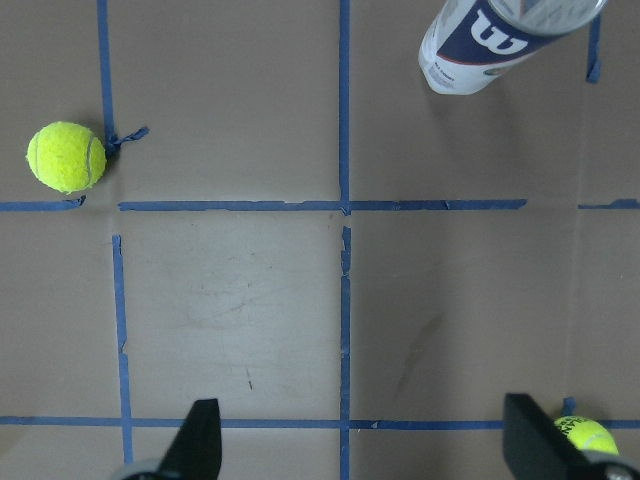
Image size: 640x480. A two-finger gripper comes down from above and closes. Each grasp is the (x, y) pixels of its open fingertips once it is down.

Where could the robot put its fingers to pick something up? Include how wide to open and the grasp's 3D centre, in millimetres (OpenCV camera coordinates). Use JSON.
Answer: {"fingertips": [[70, 203], [71, 112]], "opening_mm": 87, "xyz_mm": [-245, -78, 447]}

